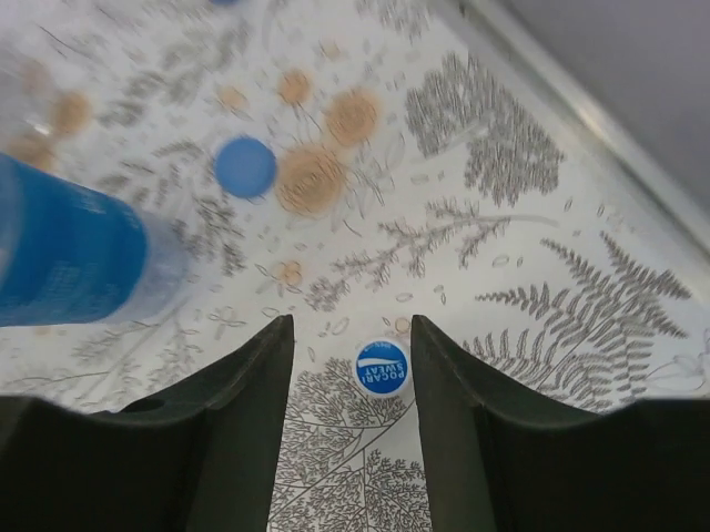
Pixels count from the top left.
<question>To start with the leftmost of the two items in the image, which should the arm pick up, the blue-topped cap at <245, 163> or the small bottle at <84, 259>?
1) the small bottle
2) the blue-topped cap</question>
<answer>1</answer>
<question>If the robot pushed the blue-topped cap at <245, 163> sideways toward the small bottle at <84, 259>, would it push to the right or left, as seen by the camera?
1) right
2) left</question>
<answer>2</answer>
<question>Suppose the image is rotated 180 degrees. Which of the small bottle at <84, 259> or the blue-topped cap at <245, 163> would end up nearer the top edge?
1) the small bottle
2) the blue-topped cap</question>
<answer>1</answer>
